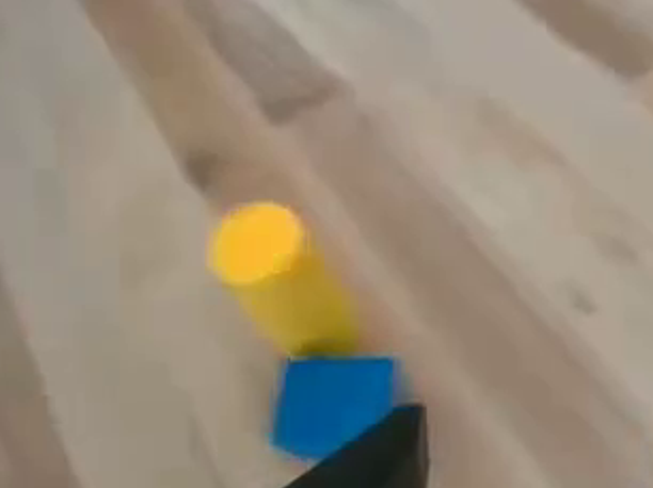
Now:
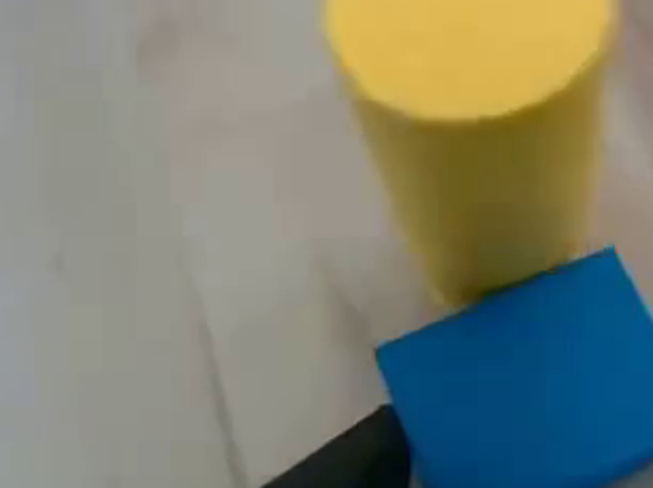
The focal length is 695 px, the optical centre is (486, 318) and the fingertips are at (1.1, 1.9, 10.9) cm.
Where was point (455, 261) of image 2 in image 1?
[293, 335]
